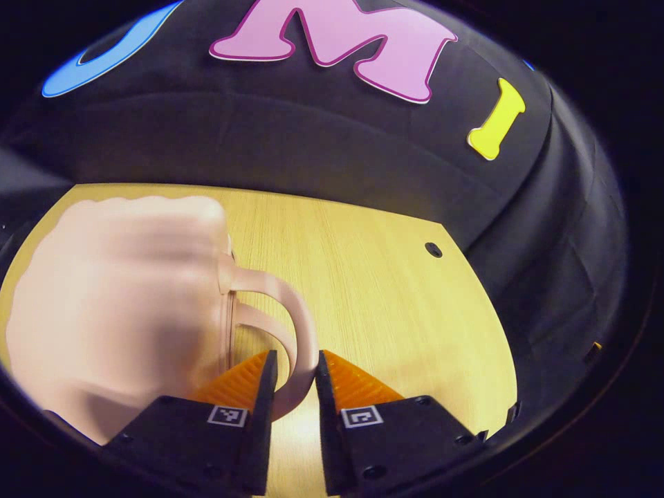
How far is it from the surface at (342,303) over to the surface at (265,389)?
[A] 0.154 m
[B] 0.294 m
B
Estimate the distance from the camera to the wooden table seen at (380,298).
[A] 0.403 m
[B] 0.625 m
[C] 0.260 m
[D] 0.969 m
A
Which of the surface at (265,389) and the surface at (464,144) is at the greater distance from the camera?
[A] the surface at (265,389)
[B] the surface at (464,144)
B
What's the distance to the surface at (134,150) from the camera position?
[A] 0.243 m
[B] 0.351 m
A
